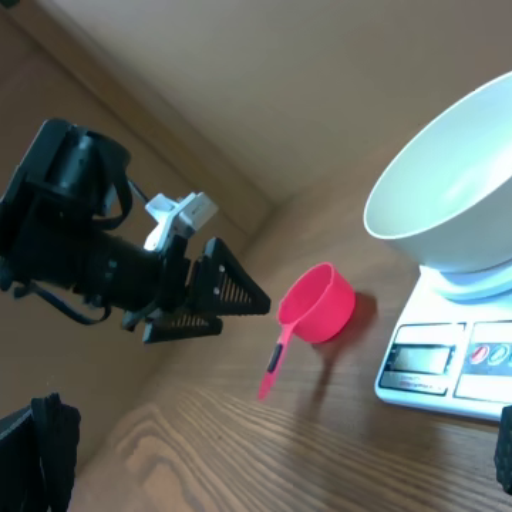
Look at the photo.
Measured along the approach axis, the fingertips are short of the scale at column 494, row 334 by 17.8 cm.
To land the fingertips on the white bowl at column 509, row 178, translate the gripper 12.1 cm right, 0.4 cm up and 17.7 cm forward.
The approach depth from the fingertips to the pink scoop cup at column 300, row 320 is about 34.5 cm.
The side-to-side move that centers the gripper on the scale at column 494, row 334 is 13.2 cm right.
Relative to the gripper, the pink scoop cup at column 300, row 320 is on the right.
